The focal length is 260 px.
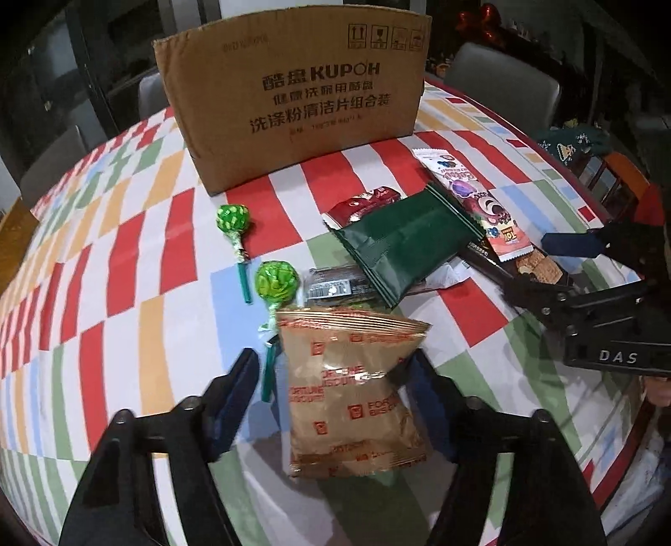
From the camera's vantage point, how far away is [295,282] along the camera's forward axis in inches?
5.61

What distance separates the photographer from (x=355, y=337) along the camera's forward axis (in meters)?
0.104

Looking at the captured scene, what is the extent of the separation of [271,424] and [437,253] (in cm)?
12.9

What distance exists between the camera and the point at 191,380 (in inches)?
5.10

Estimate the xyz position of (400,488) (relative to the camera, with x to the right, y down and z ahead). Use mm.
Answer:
(35, 103, 99)

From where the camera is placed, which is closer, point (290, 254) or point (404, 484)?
point (404, 484)

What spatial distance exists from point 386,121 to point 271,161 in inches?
4.96

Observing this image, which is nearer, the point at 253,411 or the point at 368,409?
the point at 368,409

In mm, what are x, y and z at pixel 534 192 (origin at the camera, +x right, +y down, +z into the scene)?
(227, -106, 210)

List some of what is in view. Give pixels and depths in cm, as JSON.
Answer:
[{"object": "cardboard box", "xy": [293, 92], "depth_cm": 15.8}, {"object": "gold Fortune Biscuit packet", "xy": [357, 390], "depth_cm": 9.5}, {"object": "checked tablecloth", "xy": [125, 251], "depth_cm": 18.3}]

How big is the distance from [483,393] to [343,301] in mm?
99

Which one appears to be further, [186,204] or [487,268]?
[186,204]

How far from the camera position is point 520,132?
0.293 m

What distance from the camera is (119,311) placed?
0.501 feet

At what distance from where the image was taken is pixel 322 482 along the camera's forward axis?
103 millimetres

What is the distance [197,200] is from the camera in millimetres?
207

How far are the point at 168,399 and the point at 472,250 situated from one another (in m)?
0.216

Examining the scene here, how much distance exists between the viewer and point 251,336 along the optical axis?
0.143 meters
